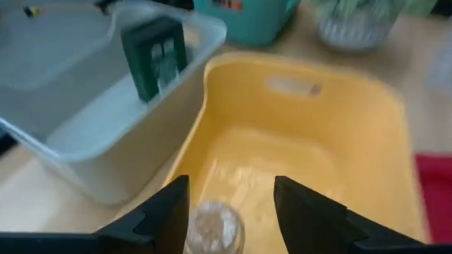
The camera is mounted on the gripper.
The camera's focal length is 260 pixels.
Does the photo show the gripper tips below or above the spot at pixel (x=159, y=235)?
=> The gripper tips appear above the spot at pixel (x=159, y=235) in the photo.
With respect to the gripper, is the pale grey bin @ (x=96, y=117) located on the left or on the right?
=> Left for the pale grey bin @ (x=96, y=117).
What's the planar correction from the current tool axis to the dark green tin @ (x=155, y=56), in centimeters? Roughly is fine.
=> It's 6 centimeters left and 5 centimeters up.
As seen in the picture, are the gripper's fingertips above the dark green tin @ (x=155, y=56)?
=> No.
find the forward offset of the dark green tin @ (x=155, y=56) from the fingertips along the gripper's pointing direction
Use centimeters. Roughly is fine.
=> 17 centimeters ahead.
